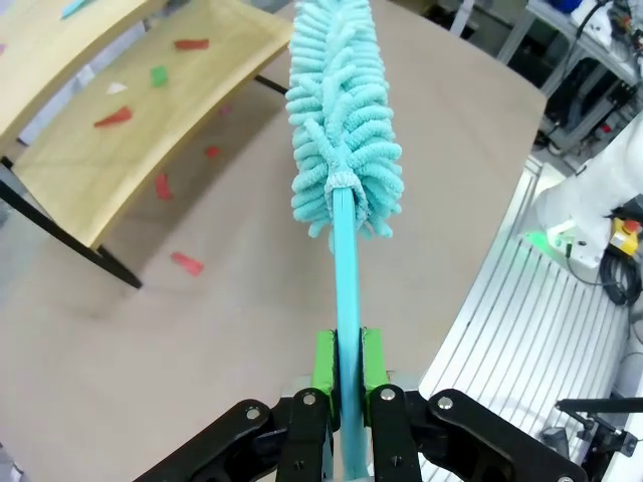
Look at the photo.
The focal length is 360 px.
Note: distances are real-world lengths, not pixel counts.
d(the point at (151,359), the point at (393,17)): 82.1 cm.
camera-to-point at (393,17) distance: 70.4 cm.
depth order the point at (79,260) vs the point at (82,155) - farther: The point at (79,260).
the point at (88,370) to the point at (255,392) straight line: 25.0 cm.
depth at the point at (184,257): 49.3 cm.
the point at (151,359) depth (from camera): 44.3 cm.
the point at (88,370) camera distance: 42.6 cm.
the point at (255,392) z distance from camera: 44.5 cm.
